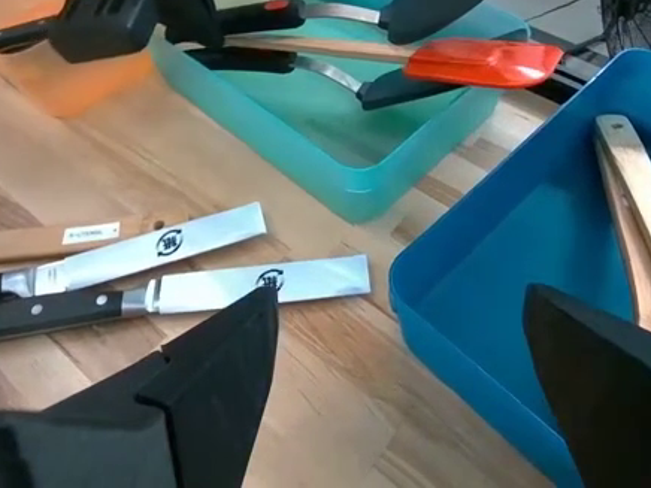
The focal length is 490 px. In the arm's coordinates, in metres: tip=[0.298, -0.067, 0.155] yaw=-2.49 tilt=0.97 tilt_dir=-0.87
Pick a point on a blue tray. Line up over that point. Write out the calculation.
Blue tray: pixel (518, 249)
Spot straight below the gripper: (411, 447)
Error right in the picture ≈ 0.077 m
Error up in the picture ≈ 0.119 m
Picture right, in the arm's axes = (cos(yaw), sin(yaw)) = (cos(-2.49), sin(-2.49)) = (-0.795, -0.606)
Picture up, in the arm's axes = (-sin(yaw), cos(yaw)) = (0.606, -0.795)
Move = error right × picture right + error up × picture up = 0.077 × (-0.795, -0.606) + 0.119 × (0.606, -0.795) = (0.011, -0.141) m
New position = tip + move = (0.298, -0.067) + (0.011, -0.141) = (0.309, -0.208) m
Length of the move = √(0.011² + (-0.141)²) = 0.141 m
Lined up before the move (within 0.02 m)? 0.141 ≥ 0.02, so no
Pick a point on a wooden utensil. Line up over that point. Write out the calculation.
Wooden utensil: pixel (645, 235)
Spot straight below the gripper: (411, 447)
Error right in the picture ≈ 0.132 m
Error up in the picture ≈ 0.098 m
Picture right, in the arm's axes = (cos(yaw), sin(yaw)) = (cos(-2.49), sin(-2.49)) = (-0.795, -0.606)
Picture up, in the arm's axes = (-sin(yaw), cos(yaw)) = (0.606, -0.795)
Move = error right × picture right + error up × picture up = 0.132 × (-0.795, -0.606) + 0.098 × (0.606, -0.795) = (-0.046, -0.158) m
New position = tip + move = (0.298, -0.067) + (-0.046, -0.158) = (0.252, -0.225) m
Length of the move = √((-0.046)² + (-0.158)²) = 0.165 m
Lined up before the move (within 0.02 m)? 0.165 ≥ 0.02, so no
